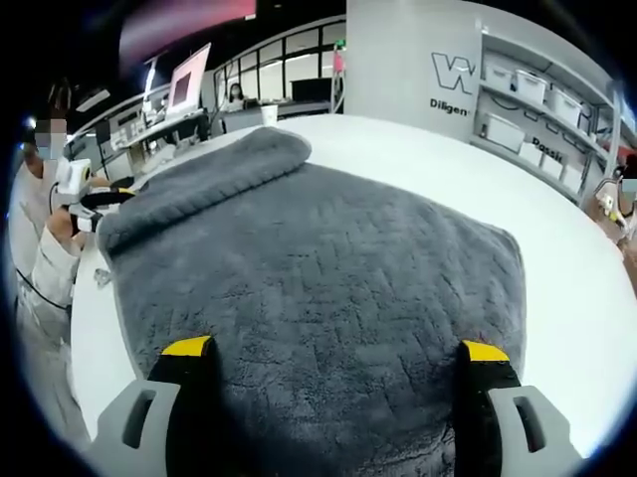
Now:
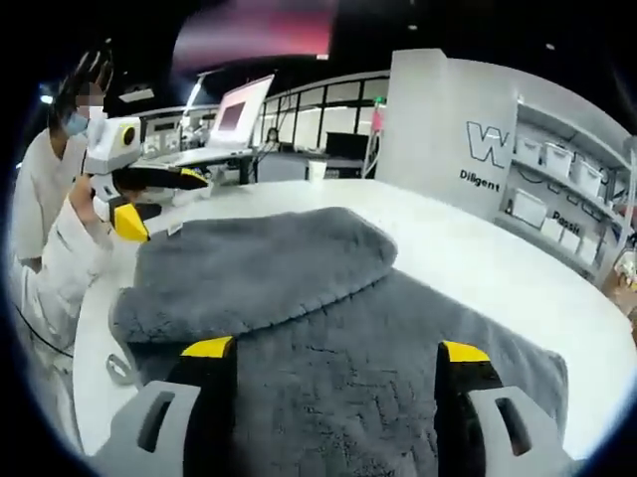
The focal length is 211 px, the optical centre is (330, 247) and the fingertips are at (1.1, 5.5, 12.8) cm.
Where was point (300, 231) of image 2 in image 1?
[235, 154]
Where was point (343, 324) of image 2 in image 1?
[253, 200]
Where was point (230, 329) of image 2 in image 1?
[169, 214]
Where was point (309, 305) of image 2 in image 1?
[226, 191]
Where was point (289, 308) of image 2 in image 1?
[212, 196]
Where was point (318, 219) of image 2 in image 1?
[247, 140]
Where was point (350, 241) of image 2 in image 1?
[270, 148]
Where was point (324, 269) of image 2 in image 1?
[246, 171]
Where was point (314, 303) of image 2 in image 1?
[231, 190]
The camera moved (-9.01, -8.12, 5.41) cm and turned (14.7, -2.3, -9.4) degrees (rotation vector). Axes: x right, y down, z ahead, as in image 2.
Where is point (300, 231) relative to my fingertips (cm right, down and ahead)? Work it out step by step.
Match in image 1: (235, 154)
Lens distortion: too large to triangulate
Estimated depth ≈ 32.8 cm
Right of the camera = (x - centre x) · depth / focal length = (300 - 330) · 32.8 / 211 = -4.7 cm
Down from the camera = (y - centre y) · depth / focal length = (231 - 247) · 32.8 / 211 = -2.5 cm
From the fingertips = (right, down, depth) - fingertips = (-4.7, -2.5, 32.8) - (1.1, 5.5, 12.8) = (-5.8, -8.0, 20.0) cm
Between the fingers? no
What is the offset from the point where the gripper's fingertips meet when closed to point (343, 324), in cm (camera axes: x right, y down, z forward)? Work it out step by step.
Match in image 1: (253, 200)
Lens distortion: too large to triangulate
Estimated depth ≈ 19.1 cm
Right of the camera ≈ 1.3 cm
Down from the camera ≈ 7.3 cm
From the fingertips = (right, down, depth) - fingertips = (1.3, 7.3, 19.1) - (1.1, 5.5, 12.8) = (0.2, 1.8, 6.3) cm
Between the fingers? no
